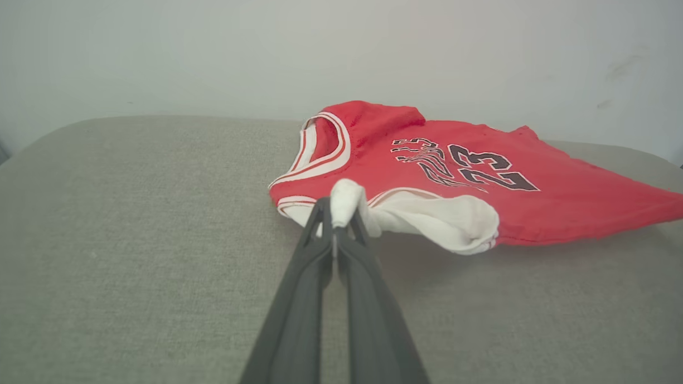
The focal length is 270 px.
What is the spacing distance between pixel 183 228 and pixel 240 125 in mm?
208

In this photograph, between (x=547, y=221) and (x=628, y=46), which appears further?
(x=628, y=46)

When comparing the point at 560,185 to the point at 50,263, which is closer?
the point at 50,263

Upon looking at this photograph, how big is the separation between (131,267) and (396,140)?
318mm

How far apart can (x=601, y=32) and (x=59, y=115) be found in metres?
1.18

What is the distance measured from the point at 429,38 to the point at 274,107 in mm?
346

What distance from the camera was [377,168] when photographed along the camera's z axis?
30.1 centimetres

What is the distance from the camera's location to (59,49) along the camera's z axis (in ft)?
1.60

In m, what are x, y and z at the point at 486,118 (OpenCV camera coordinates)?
(0.354, -0.179, 0.650)

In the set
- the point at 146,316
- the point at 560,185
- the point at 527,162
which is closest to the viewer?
the point at 146,316

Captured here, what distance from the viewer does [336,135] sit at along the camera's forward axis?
13.25 inches

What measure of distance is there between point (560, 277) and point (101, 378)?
34.5 cm

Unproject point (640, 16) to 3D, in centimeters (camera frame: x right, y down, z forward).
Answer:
(63.6, -37.2, 51.4)

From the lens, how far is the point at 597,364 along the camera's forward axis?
0.610 feet

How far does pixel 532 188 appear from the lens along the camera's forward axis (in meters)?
0.31

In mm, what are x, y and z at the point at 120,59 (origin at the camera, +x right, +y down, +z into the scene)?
(-422, -254, 508)

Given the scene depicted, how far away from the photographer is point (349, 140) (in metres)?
0.33

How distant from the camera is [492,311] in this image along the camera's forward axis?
0.21 metres

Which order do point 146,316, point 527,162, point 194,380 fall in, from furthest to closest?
1. point 527,162
2. point 146,316
3. point 194,380

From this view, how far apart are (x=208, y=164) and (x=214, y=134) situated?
0.260 feet

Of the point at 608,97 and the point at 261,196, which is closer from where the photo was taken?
the point at 261,196

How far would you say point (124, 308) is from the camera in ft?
0.61

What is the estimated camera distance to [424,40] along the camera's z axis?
526mm
